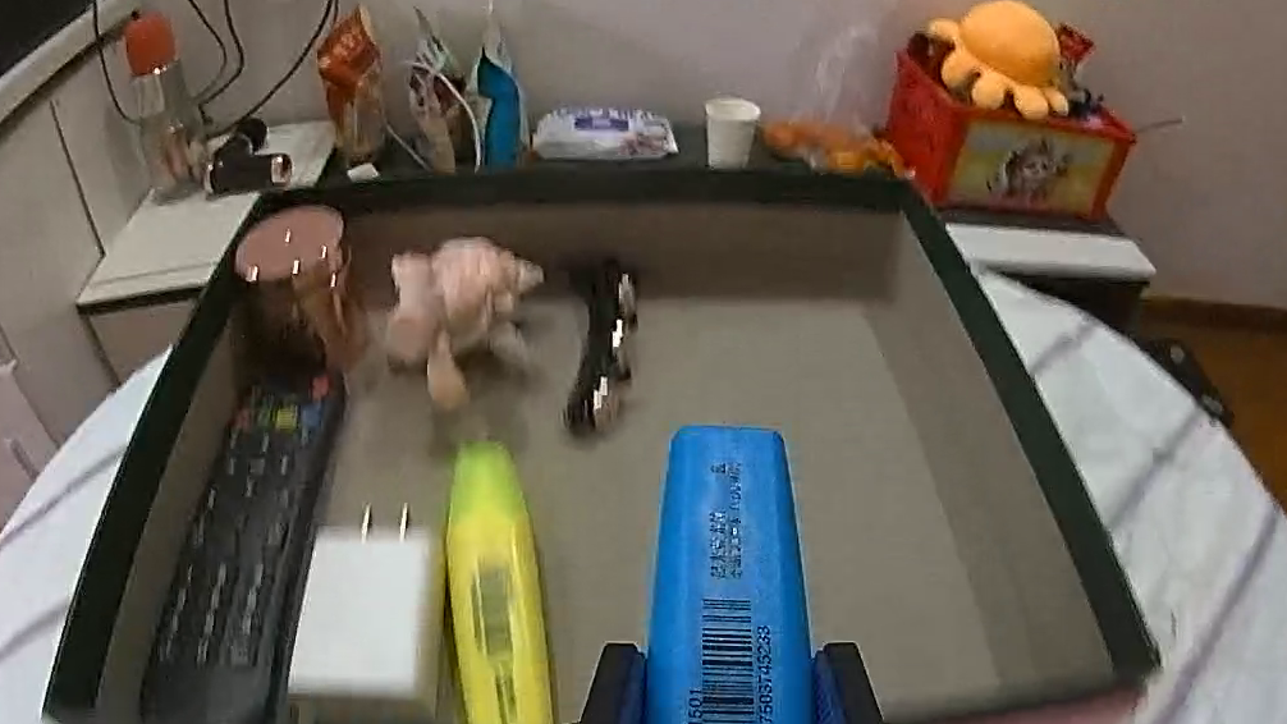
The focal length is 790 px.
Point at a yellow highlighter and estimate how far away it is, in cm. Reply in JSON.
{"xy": [493, 583], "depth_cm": 21.4}
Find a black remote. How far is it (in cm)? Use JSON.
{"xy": [243, 558], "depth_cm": 20.8}
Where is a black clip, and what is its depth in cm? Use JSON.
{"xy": [601, 366], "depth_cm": 27.8}
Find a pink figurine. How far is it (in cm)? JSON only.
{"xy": [461, 296], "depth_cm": 23.9}
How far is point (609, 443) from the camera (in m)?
0.273
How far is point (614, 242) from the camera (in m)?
0.316
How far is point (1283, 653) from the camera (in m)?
0.239
